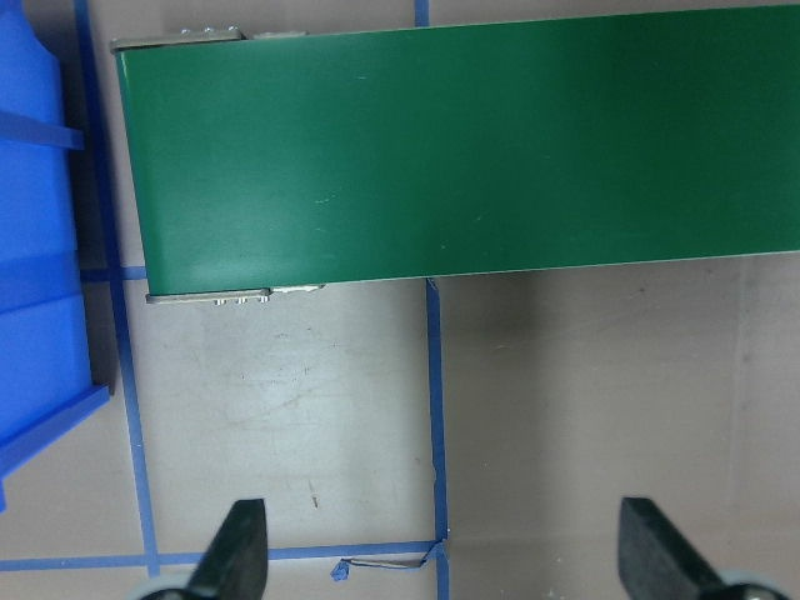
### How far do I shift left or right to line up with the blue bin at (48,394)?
About 25 cm to the left.

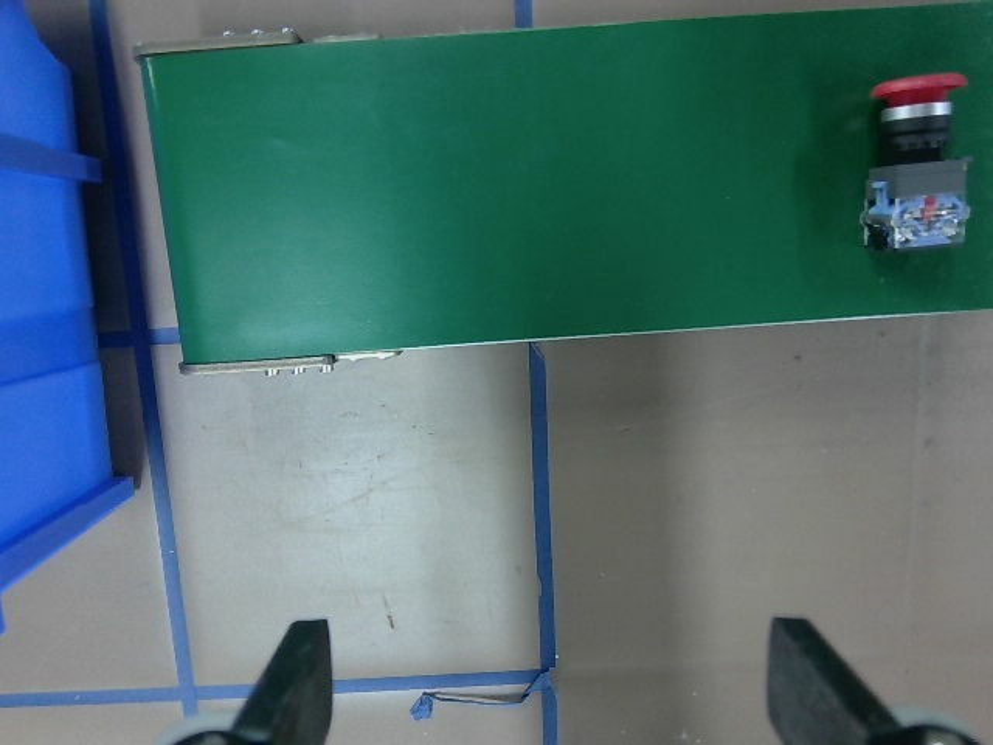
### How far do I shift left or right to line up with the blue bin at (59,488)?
About 25 cm to the left.

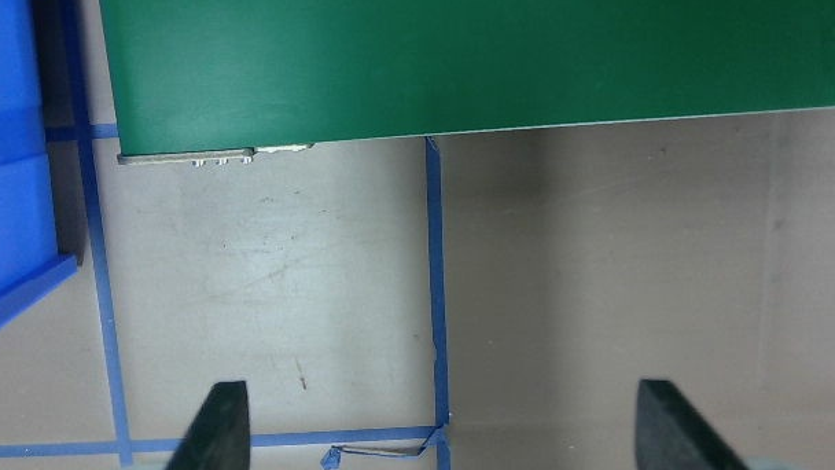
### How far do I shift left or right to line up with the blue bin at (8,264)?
About 25 cm to the left.

